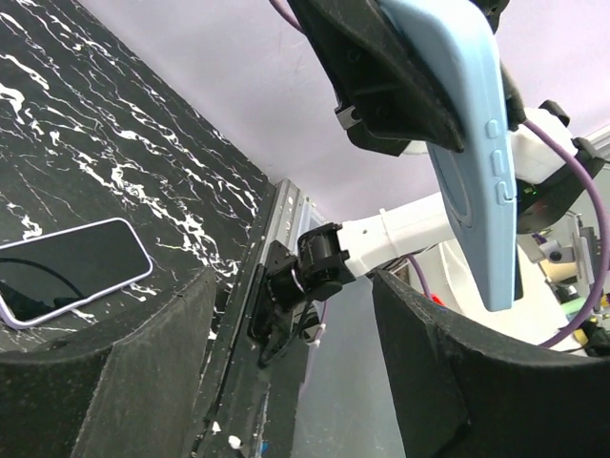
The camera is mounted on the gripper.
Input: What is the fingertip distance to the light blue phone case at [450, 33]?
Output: roughly 0.10m
